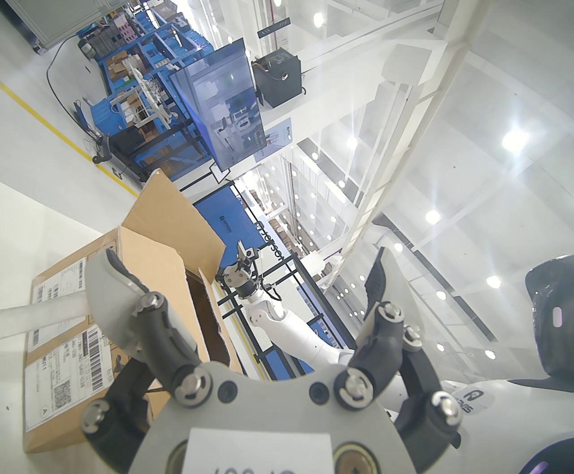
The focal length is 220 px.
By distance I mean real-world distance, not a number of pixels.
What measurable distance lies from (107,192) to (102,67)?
4532mm

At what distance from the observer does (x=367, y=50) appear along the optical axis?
3.812 m

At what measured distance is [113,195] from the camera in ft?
6.620

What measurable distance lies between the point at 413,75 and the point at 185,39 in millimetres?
4634

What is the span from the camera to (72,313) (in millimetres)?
243

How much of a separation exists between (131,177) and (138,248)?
2969 mm

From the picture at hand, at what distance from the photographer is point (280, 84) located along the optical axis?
3455 millimetres

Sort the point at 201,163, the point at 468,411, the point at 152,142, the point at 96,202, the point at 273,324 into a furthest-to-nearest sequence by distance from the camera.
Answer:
the point at 201,163, the point at 152,142, the point at 96,202, the point at 273,324, the point at 468,411

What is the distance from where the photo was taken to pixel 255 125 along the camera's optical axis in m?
2.966

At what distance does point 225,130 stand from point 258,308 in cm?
275.7

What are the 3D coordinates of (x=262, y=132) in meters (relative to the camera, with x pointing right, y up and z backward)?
(-0.172, 1.602, -3.144)

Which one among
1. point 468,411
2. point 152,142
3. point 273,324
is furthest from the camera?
point 152,142

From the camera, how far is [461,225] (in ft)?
23.471

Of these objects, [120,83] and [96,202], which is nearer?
[96,202]

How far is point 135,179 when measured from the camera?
9.173 ft

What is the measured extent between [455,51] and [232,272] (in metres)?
6.765

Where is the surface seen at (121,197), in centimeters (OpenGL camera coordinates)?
(-157.5, 45.3, -216.3)

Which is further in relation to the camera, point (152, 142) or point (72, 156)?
point (152, 142)

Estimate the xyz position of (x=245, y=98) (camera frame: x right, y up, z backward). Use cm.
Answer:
(-34.3, 172.6, -255.8)

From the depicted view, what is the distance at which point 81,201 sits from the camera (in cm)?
152.5

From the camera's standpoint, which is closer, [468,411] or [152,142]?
[468,411]

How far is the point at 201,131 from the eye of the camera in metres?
2.560

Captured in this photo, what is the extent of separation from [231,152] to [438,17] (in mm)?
4859
